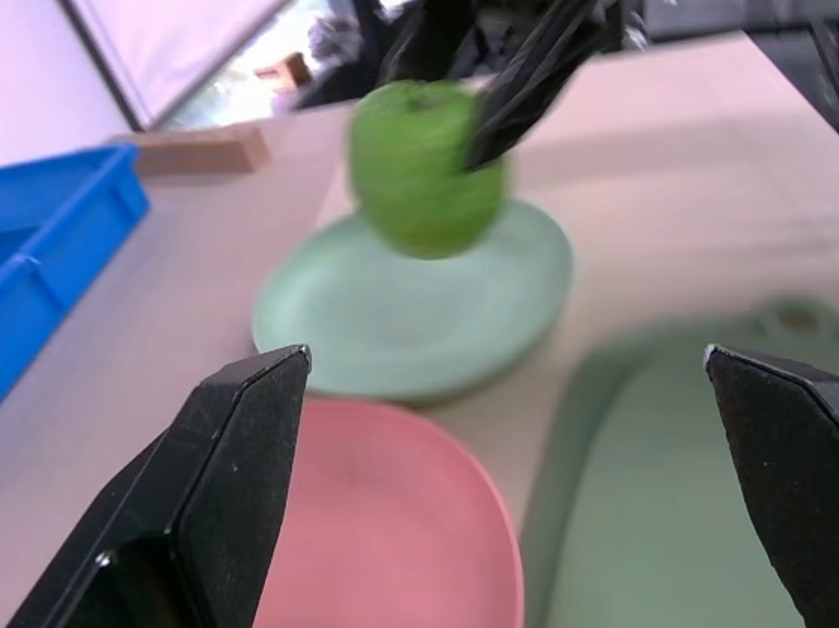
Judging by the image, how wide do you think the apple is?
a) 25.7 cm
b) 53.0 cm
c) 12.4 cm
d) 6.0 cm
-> d
